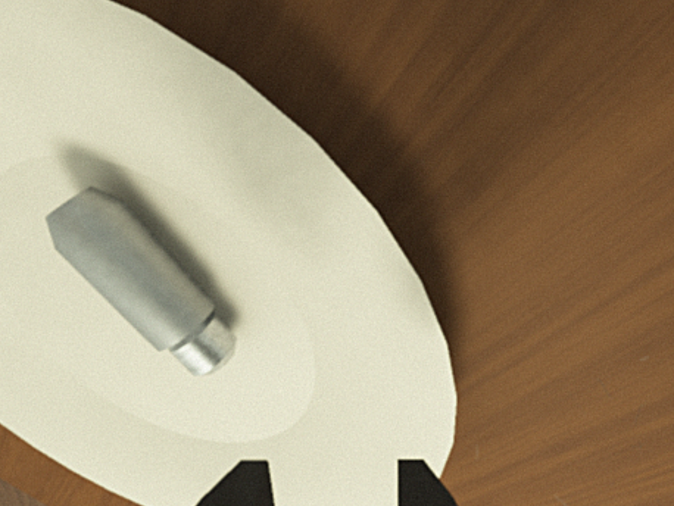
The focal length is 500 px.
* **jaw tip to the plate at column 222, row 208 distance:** 6.6 cm
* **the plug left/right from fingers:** 5.0 cm left
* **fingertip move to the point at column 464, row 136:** 2.5 cm right, 5.7 cm up, 3.4 cm forward
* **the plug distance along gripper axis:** 4.1 cm
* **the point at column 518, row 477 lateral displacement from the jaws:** 5.1 cm right
